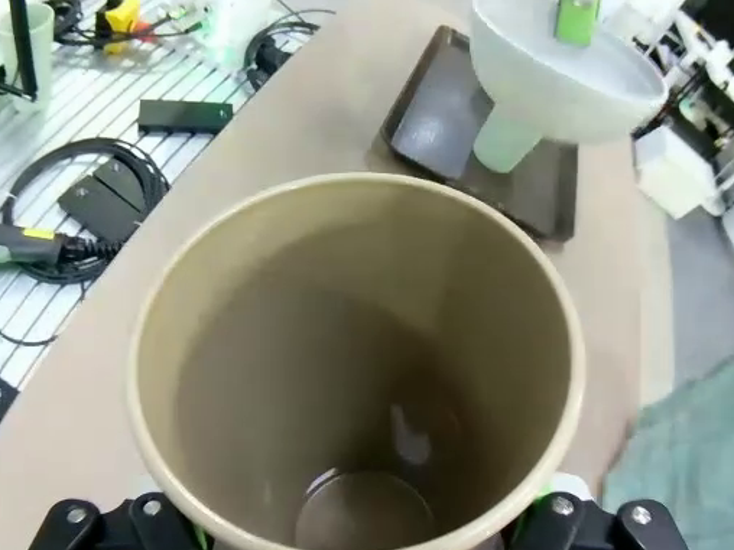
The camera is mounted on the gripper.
Question: Quick sanity check: the ribbed side bench located at (x=61, y=208) more than 80cm out from the camera? Write 1 for yes and 0 for no.
Answer: 0

Question: Quick sanity check: the spot at pixel (x=5, y=543) more than 60cm out from the camera? Write 1 for yes and 0 for no.
Answer: 0

Question: Quick sanity check: the cup located at (x=356, y=381) more than 7cm out from the camera? Write 1 for yes and 0 for no.
Answer: 1

Question: Quick sanity check: the spot at pixel (x=32, y=249) more than 100cm out from the camera? Write 1 for yes and 0 for no.
Answer: 0

Question: Quick sanity check: the spot at pixel (x=252, y=439) more than 6cm out from the camera? Write 1 for yes and 0 for no.
Answer: 1

Question: Quick sanity check: the spot at pixel (x=140, y=195) more than 100cm out from the camera? Write 1 for yes and 0 for no.
Answer: 0

Question: Please report the distance between the lens and the spot at pixel (x=536, y=211).
Answer: 68.3cm

